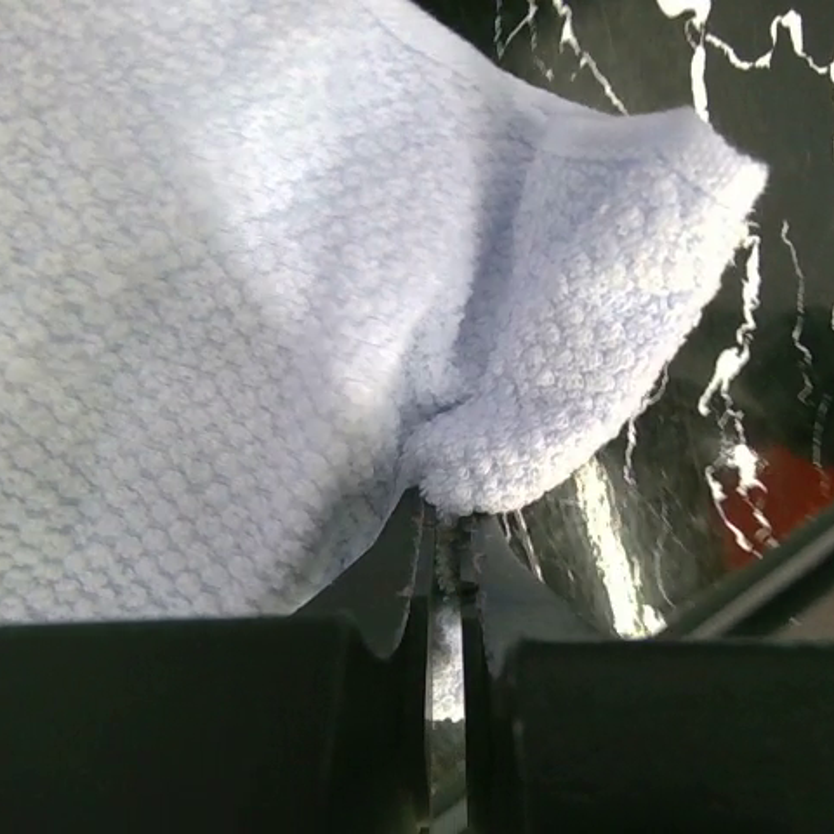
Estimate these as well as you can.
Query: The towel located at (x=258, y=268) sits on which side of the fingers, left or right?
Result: left
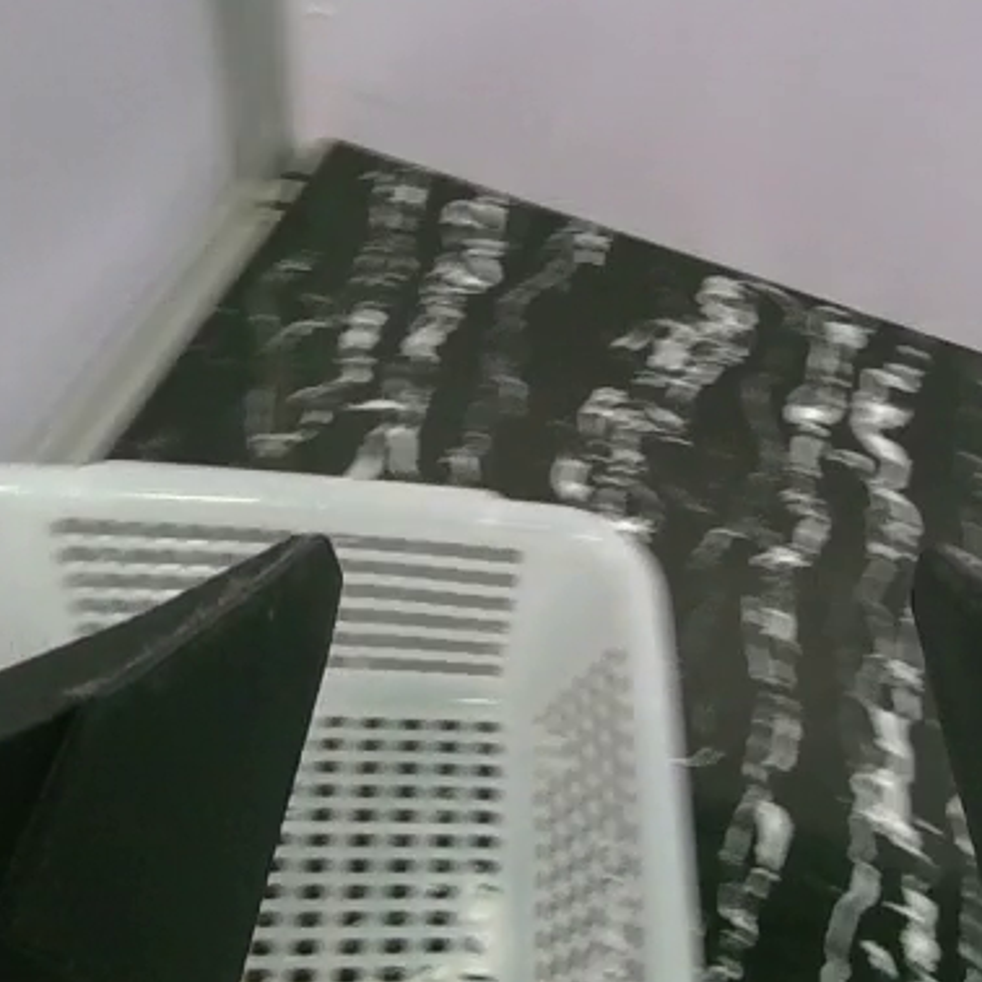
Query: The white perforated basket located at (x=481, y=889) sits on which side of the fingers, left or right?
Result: left
